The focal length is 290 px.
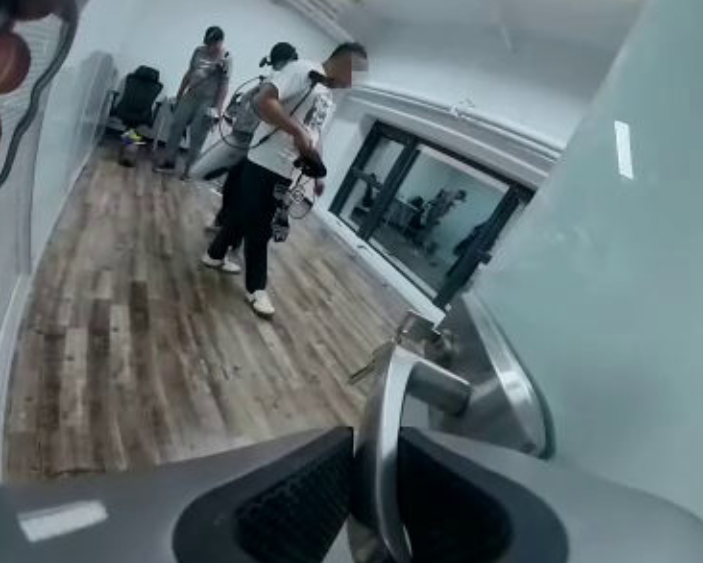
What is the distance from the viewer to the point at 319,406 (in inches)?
49.37

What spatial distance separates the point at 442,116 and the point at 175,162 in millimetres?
2821

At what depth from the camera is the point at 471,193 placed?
2.918 metres

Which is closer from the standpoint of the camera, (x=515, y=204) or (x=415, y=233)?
(x=515, y=204)

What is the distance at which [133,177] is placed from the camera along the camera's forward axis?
223.1 centimetres

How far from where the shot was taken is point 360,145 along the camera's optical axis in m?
3.781

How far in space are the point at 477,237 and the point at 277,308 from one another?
6.933 feet

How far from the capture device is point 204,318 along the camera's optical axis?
1.340 metres

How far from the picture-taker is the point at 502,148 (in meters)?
2.324

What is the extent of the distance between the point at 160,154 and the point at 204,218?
1452mm

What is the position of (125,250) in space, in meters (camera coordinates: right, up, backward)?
(-1.242, 0.178, -1.406)

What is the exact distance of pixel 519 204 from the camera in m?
2.499

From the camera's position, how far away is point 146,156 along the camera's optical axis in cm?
274.3

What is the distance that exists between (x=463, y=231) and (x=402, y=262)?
834mm

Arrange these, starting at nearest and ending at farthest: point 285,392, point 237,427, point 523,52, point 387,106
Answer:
point 237,427 → point 285,392 → point 523,52 → point 387,106

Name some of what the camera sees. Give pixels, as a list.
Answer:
- handle [385,435]

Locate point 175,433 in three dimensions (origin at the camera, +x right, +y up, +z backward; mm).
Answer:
(-573, -474, -798)

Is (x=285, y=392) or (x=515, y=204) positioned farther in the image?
(x=515, y=204)
